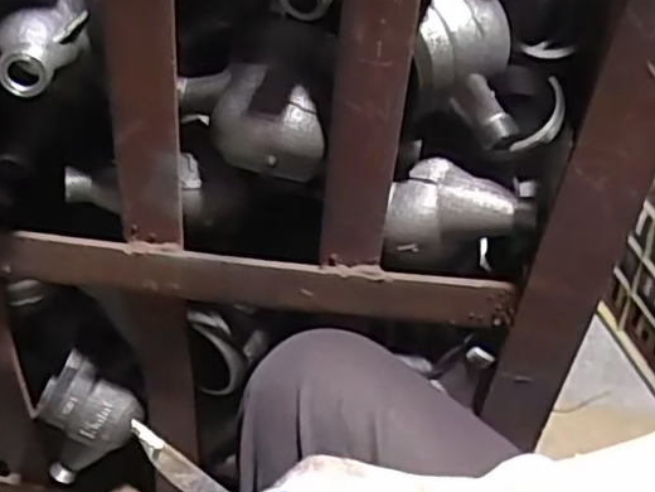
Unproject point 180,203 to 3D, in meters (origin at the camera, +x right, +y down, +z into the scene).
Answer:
(-0.094, -0.027, 0.493)

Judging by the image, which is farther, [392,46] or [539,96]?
[539,96]

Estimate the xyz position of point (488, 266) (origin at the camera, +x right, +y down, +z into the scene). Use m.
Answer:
(0.114, 0.015, 0.552)

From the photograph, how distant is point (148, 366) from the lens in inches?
24.14

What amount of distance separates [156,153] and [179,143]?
0.016 metres

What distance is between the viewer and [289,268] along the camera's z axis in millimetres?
511

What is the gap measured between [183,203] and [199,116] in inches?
2.35

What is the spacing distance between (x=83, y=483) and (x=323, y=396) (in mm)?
344

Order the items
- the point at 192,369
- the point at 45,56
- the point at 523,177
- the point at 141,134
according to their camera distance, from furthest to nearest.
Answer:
the point at 192,369 → the point at 523,177 → the point at 141,134 → the point at 45,56

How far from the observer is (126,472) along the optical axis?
70.7cm

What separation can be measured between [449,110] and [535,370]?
19.5 cm

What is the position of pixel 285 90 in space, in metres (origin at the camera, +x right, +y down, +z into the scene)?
(-0.024, -0.090, 0.441)

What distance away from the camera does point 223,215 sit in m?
0.512

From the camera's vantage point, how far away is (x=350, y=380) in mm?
487

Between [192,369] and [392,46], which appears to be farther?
[192,369]

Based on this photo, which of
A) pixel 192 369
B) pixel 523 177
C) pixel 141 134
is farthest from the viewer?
pixel 192 369

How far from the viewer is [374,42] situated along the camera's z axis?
407mm

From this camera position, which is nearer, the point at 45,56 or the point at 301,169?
the point at 45,56

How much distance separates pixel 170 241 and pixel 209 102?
0.334 feet

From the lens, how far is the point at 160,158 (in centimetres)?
46.8

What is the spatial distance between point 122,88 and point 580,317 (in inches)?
12.71

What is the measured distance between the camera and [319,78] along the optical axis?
442 millimetres

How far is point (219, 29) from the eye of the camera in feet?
1.469
